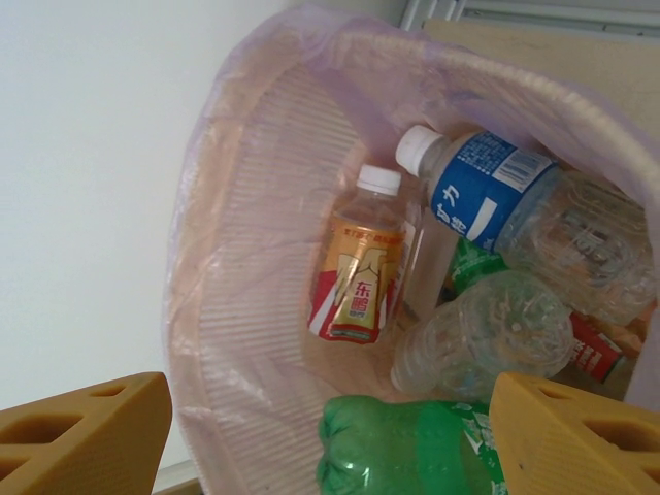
Prompt: Find the depth of the surface at (195,237). (Unit: cm) Answer in JSON.
Response: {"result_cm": 26.0}

Prompt: Can you estimate how far the surface at (477,227) is from the surface at (195,237)? (Unit: cm) Answer in JSON.
Response: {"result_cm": 17.3}

Prompt: Is it the case that the surface at (73,356) lies farther from the camera than the surface at (321,104)? Answer in JSON.
Response: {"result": true}

Prompt: Say which is nearer to the lens: the surface at (528,36) or the surface at (117,363). Answer in JSON.
Response: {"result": "surface at (528,36)"}

Prompt: What distance separates the surface at (75,285) from the camera? (Unit: cm) Answer in JSON.
Response: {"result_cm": 49.3}

Prompt: Let me know the depth of the surface at (477,227). (Unit: cm) Answer in JSON.
Response: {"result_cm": 23.2}

